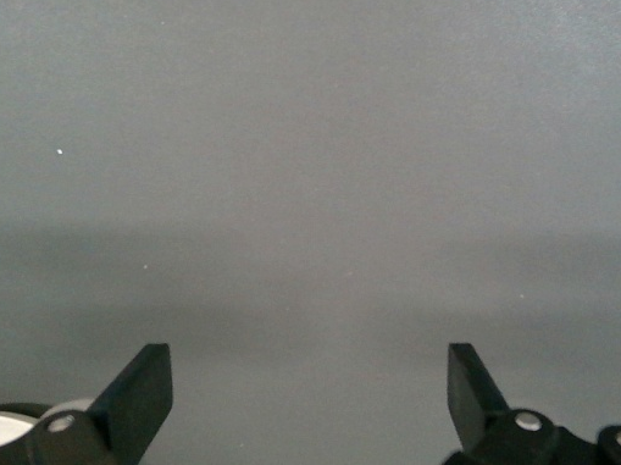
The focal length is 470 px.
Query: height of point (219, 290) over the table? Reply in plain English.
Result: Its height is 0.0 centimetres.
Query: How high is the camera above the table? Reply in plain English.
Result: It's 33.7 centimetres up.
